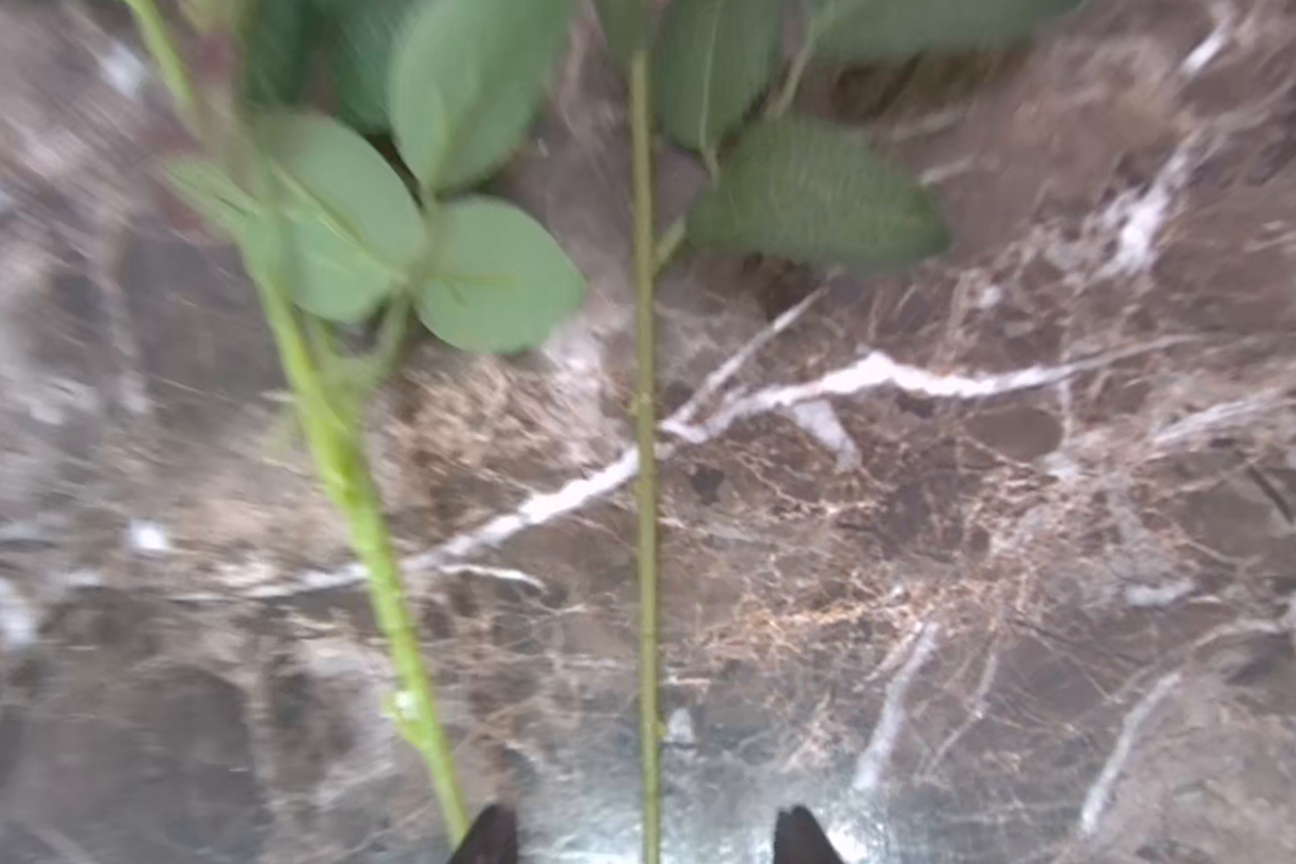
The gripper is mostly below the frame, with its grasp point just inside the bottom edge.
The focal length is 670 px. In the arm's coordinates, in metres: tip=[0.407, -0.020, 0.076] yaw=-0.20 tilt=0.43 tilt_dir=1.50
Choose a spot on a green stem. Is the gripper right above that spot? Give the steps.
Green stem: pixel (649, 769)
Going straight down, the gripper lands at: (658, 673)
Error right in the image ≈ -0.002 m
Error up in the image ≈ -0.023 m
Image right, in the arm's axes = (cos(yaw), sin(yaw)) = (cos(-0.20), sin(-0.20)) = (0.980, -0.199)
Image up, in the arm's axes = (-sin(yaw), cos(yaw)) = (0.199, 0.980)
Move = error right · image right + error up · image up = -0.002 · (0.980, -0.199) + (-0.023) · (0.199, 0.980) = (-0.007, -0.022) m
New position = tip + move = (0.407, -0.020) + (-0.007, -0.022) = (0.400, -0.042) m
Distance to move = √((-0.007)² + (-0.022)²) = 0.023 m
Lined up (within 0.02 m)? 0.023 ≥ 0.02, so no
